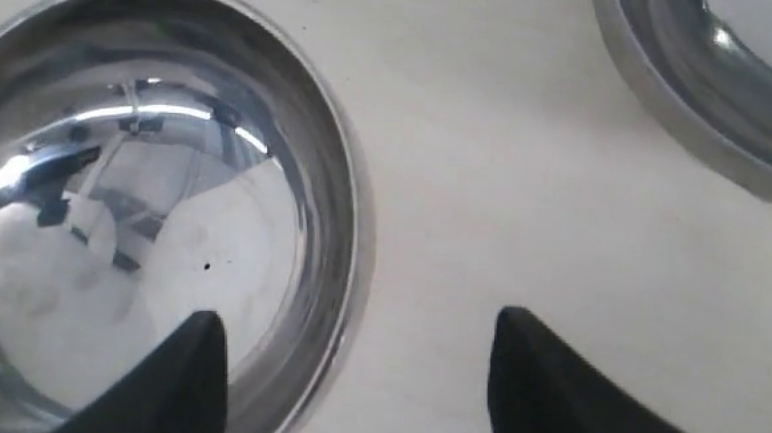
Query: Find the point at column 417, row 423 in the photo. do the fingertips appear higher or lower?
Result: Higher.
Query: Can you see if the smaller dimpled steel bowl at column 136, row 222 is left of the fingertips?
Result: Yes.
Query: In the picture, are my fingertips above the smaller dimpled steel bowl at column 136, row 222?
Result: No.
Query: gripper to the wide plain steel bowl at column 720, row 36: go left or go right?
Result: Right.
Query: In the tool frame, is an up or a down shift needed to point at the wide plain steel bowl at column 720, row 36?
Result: Up.
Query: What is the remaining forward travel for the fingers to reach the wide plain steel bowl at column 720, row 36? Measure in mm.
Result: 105 mm.
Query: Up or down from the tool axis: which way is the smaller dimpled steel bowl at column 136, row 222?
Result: Down.
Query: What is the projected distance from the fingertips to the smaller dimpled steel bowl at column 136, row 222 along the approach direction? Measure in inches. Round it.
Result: 4 in.
